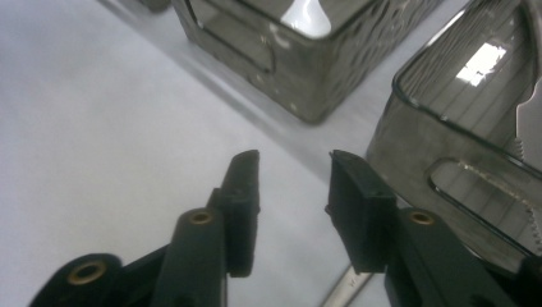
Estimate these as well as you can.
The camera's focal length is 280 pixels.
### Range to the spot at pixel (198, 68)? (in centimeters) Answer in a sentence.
The z-distance from the camera to the spot at pixel (198, 68) is 23.2 centimeters.

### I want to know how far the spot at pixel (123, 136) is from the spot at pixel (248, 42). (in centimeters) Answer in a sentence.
The vector from the spot at pixel (123, 136) to the spot at pixel (248, 42) has a length of 12.2 centimeters.

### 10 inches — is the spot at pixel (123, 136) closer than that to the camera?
Yep.

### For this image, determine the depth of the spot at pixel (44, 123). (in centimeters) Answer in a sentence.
The spot at pixel (44, 123) lies at roughly 22.0 centimeters from the camera.

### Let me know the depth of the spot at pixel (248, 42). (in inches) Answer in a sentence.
The spot at pixel (248, 42) has a depth from the camera of 8.9 inches.

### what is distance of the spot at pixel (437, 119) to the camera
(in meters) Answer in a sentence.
The spot at pixel (437, 119) lies at roughly 0.105 meters from the camera.

